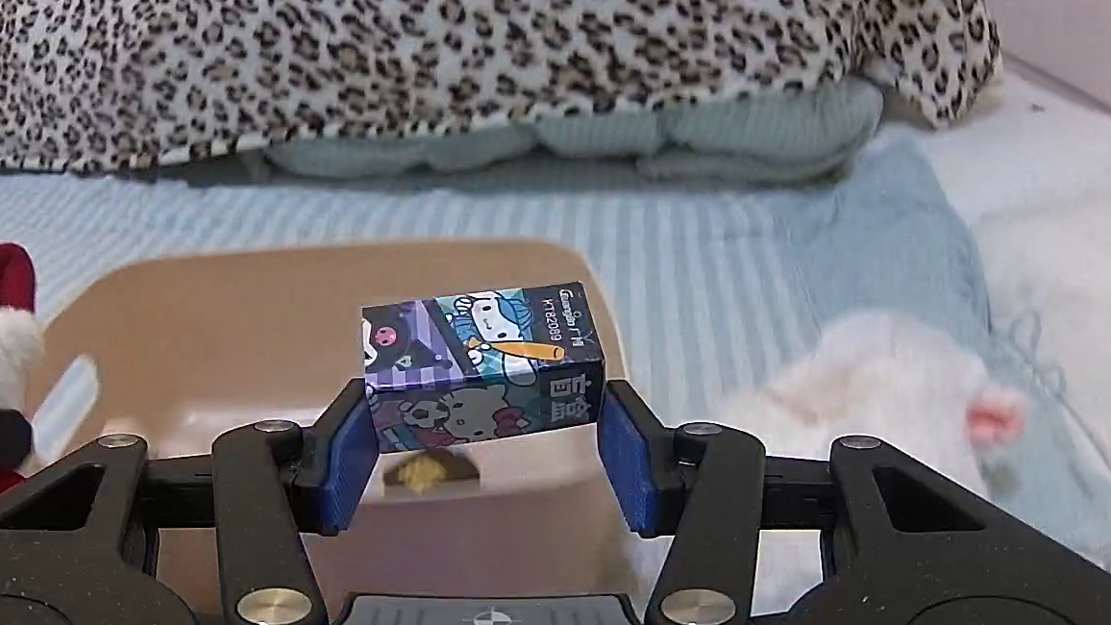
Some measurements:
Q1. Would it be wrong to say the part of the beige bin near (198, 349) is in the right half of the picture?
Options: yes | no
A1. yes

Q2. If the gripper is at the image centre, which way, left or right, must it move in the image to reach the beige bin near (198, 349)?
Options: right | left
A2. left

